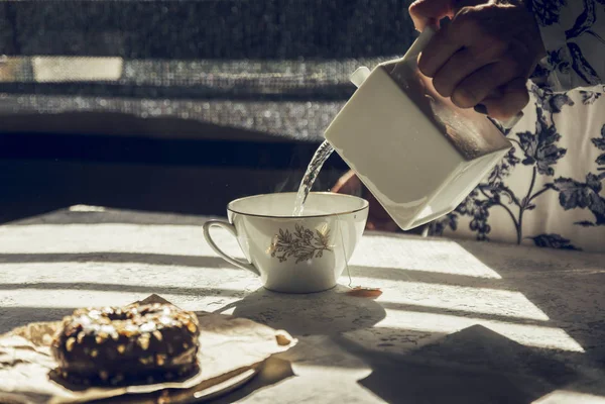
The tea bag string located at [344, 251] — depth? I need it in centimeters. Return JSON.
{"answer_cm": 81.6}
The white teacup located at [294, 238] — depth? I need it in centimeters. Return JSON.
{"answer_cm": 79.6}
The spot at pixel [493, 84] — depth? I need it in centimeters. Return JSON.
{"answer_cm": 72.9}
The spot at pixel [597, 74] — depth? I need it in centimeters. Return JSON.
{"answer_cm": 83.4}
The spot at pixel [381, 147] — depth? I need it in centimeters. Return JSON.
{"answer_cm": 72.7}
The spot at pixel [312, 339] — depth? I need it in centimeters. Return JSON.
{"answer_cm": 72.8}
